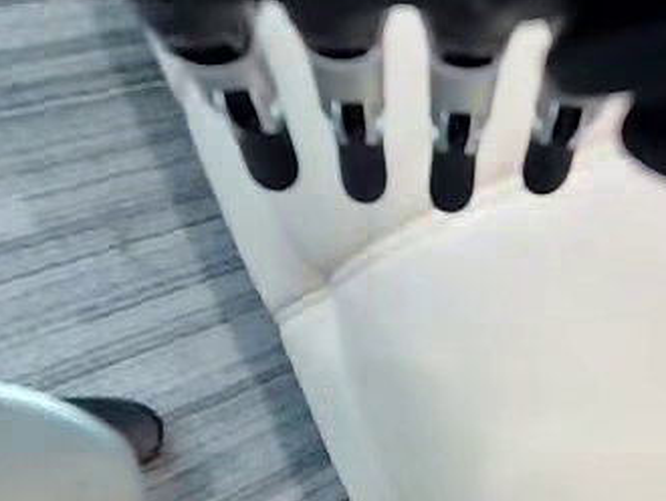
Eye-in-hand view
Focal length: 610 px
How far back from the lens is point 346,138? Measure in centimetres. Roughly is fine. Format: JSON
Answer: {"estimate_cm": 14}
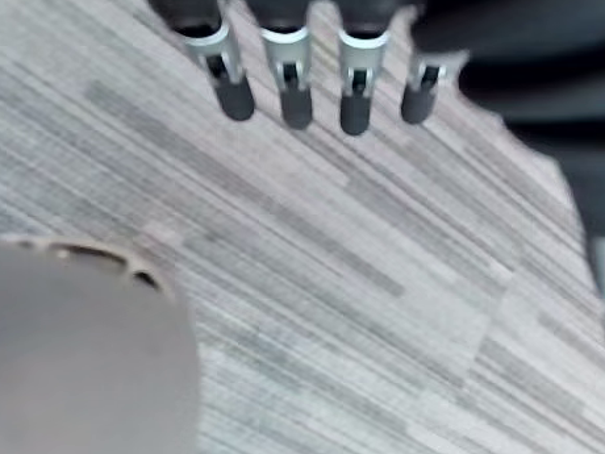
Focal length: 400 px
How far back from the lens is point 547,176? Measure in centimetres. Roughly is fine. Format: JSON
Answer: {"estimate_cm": 71}
